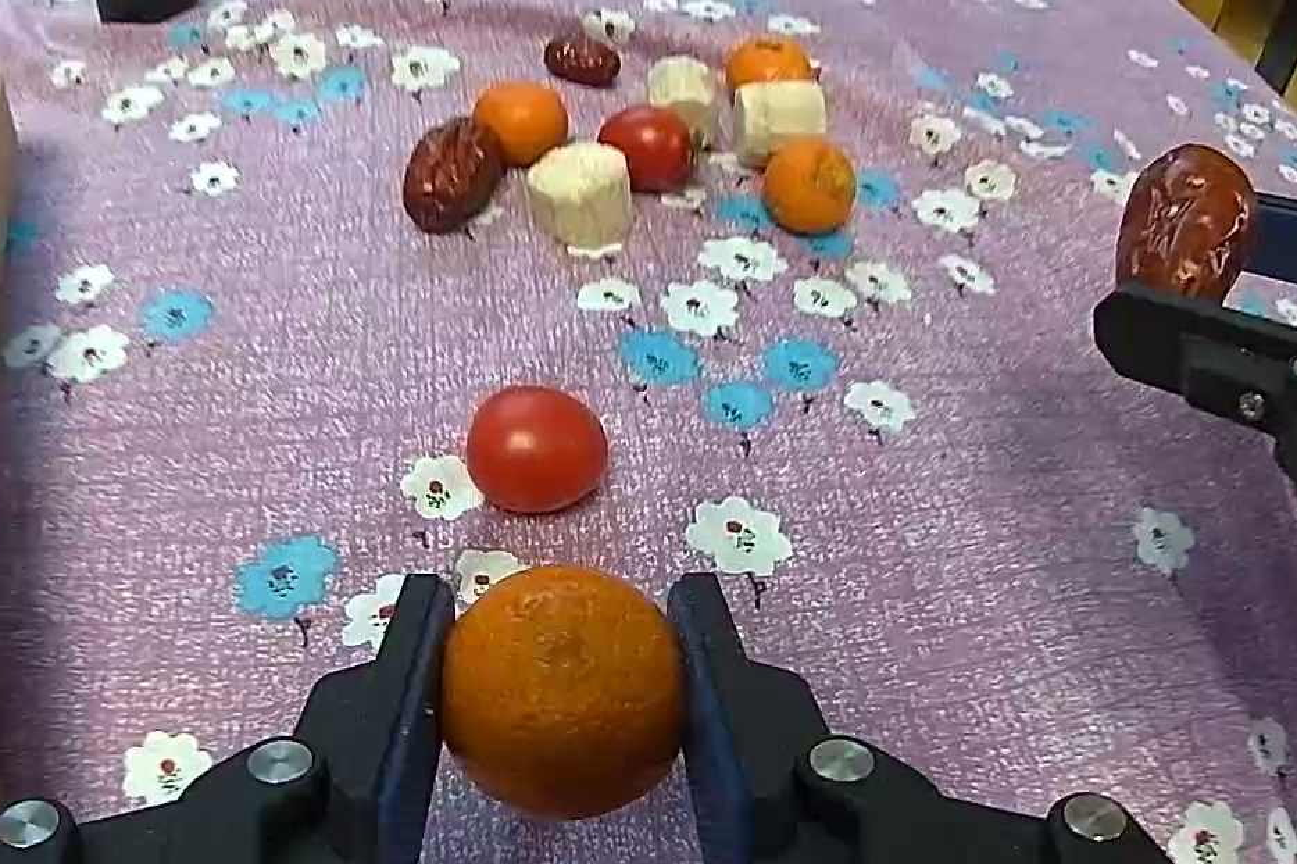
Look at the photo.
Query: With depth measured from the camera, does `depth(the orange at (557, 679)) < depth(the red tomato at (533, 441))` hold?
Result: Yes.
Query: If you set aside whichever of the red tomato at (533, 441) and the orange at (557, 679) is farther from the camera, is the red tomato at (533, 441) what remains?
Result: No.
